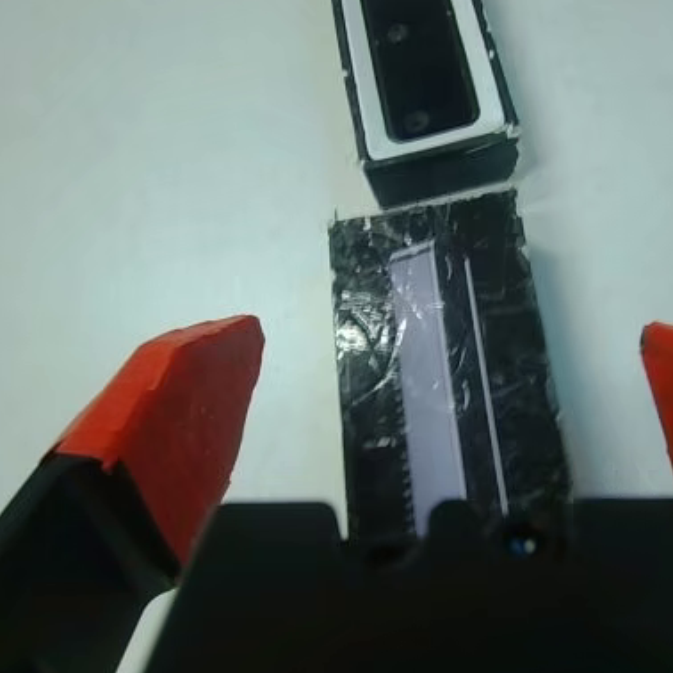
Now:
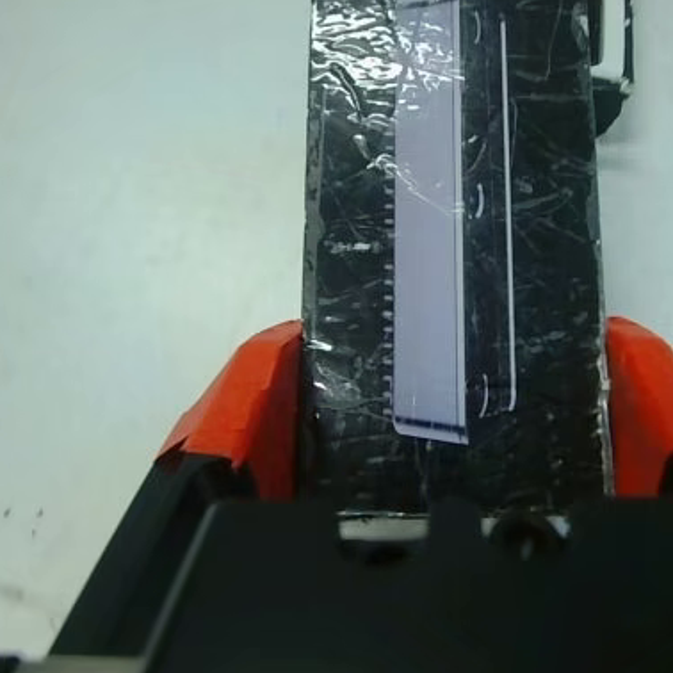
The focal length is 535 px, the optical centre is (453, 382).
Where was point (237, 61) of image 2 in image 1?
[180, 277]
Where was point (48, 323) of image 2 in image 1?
hidden
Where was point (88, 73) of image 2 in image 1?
[62, 340]
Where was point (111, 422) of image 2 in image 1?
hidden
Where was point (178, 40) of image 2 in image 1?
[124, 276]
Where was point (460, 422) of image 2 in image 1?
hidden
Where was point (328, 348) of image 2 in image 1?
hidden
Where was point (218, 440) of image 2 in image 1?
on the gripper
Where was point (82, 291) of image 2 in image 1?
hidden
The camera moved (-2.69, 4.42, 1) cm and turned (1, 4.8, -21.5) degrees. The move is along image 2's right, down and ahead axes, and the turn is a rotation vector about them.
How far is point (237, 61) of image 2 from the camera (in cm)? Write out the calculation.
Match in image 1: (180, 277)
Lens distortion: small
Without the rotation = (180, 277) rotated by (-1, -4.8, 21.5) degrees = (183, 177)
Disparity in y = 177 - 61 = 116 px
Pixels from centre = 177 - 382 = -205 px
Depth = (focal length * move down - pixels from centre * move ahead) / disparity = (535 * 4.42 - (-205) * 1) / 116 = (2364.7 - (-205)) / 116 = 2569.7 / 116 = 22.2 cm
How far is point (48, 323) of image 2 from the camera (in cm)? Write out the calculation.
Match in image 1: hidden, so can't triangulate
Depth by eye: about 17.1 cm
